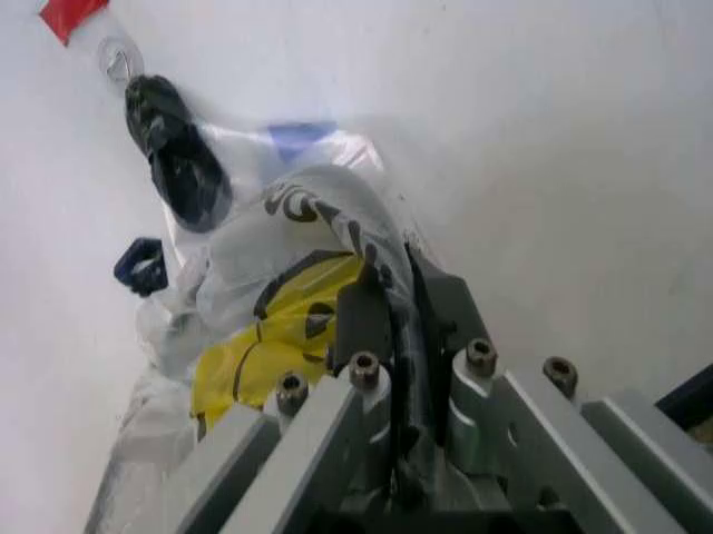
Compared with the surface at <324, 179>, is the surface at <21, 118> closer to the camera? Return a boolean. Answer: False
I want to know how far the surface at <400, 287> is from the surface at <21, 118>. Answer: 40.2 cm
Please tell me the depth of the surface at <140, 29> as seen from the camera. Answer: 30.8 cm
